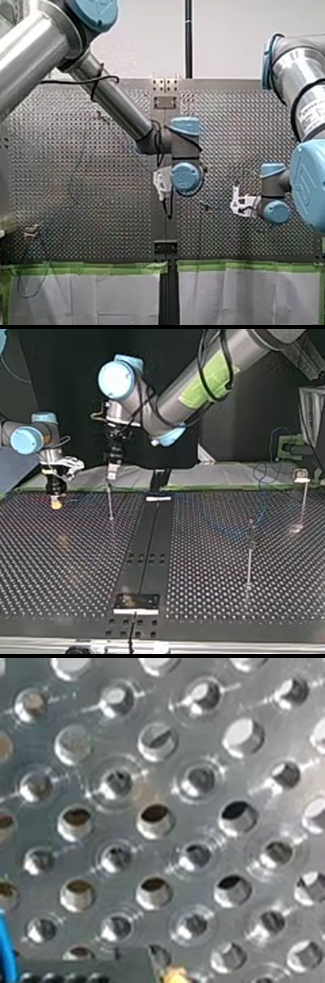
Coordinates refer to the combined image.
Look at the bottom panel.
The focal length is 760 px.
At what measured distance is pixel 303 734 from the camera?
19.3 cm

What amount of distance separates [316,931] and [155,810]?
0.178 feet

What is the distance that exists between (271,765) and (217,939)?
0.05 metres

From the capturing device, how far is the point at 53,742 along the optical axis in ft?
0.61

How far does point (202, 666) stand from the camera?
0.604 ft

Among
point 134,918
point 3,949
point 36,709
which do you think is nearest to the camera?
point 3,949

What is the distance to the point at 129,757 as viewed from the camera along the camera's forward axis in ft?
0.62

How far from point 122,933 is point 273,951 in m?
0.04

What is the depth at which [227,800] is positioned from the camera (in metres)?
0.20

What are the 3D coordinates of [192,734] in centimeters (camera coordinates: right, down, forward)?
(0.7, -2.0, 18.9)

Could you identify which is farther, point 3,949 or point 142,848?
point 142,848

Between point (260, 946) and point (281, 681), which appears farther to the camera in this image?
point (260, 946)

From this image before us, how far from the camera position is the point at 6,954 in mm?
119

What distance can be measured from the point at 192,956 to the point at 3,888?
0.06 m

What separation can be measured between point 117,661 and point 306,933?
3.47 inches

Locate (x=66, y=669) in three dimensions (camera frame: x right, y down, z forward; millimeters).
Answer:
(-22, -35, 180)

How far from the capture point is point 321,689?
19.0 centimetres

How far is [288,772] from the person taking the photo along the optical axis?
198 millimetres

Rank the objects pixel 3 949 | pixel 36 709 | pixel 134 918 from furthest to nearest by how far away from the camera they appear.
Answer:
pixel 134 918, pixel 36 709, pixel 3 949

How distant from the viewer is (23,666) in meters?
0.18

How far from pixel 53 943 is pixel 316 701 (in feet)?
0.29

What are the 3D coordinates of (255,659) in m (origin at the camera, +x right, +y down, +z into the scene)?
(0.020, -0.036, 0.186)
